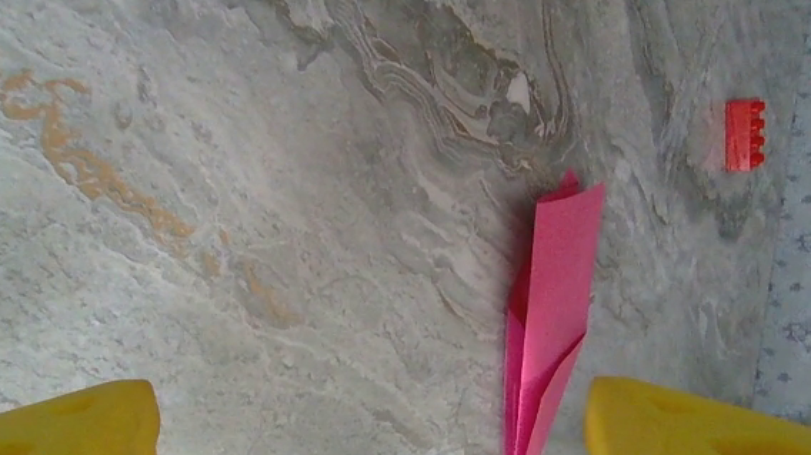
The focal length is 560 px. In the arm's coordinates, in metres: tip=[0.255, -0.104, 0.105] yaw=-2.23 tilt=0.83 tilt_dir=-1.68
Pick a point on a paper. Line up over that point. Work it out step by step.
Paper: at (548, 298)
Where the gripper would land: (149, 310)
Error right in the picture ≈ 0.204 m
Error up in the picture ≈ -0.027 m, ignoring height (the point only appears above the landing spot because of the viewpoint)
Picture right, in the arm's axes = (cos(yaw), sin(yaw)) = (cos(-2.23), sin(-2.23)) = (-0.612, -0.790)
Picture up, in the arm's axes = (-sin(yaw), cos(yaw)) = (0.790, -0.612)
Move = error right * picture right + error up * picture up = 0.204 * (-0.612, -0.790) + (-0.027) * (0.790, -0.612) = (-0.146, -0.145) m
Target = tip + move = (0.255, -0.104) + (-0.146, -0.145) = (0.109, -0.249) m
Length of the move = sqrt((-0.146)^2 + (-0.145)^2) = 0.206 m
Lined up before the move (within 0.02 m)? 0.206 >= 0.02, so no
